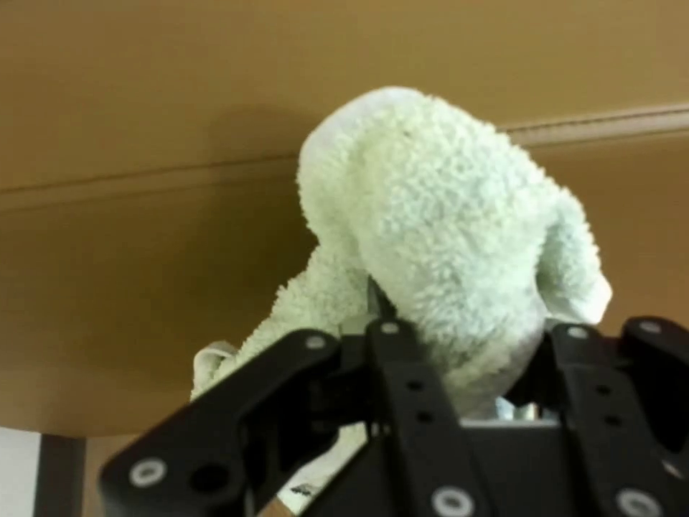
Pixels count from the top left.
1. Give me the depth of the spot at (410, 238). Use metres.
I'd say 0.129 metres.
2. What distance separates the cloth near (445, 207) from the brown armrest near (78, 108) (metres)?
I'd say 0.139 metres.
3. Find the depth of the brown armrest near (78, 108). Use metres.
Close to 0.185 metres.
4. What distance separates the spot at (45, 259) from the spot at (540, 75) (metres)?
approx 0.200 metres
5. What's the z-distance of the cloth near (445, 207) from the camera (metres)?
I'd say 0.128 metres.
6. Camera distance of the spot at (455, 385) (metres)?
Somewhere near 0.131 metres.
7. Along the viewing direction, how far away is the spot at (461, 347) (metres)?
The camera is 0.130 metres from the spot at (461, 347).
